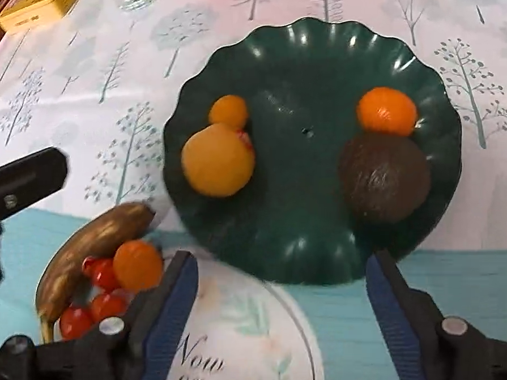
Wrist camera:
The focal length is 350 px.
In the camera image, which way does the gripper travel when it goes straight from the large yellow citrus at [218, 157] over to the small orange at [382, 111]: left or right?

Right.

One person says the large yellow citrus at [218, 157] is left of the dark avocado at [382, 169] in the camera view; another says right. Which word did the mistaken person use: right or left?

Right.

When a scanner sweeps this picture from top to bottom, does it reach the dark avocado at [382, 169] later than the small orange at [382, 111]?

Yes.

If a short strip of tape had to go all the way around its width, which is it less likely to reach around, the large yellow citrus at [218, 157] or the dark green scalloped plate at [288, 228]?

The dark green scalloped plate.

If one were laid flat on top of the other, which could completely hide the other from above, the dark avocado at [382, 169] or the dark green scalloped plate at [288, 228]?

The dark green scalloped plate.

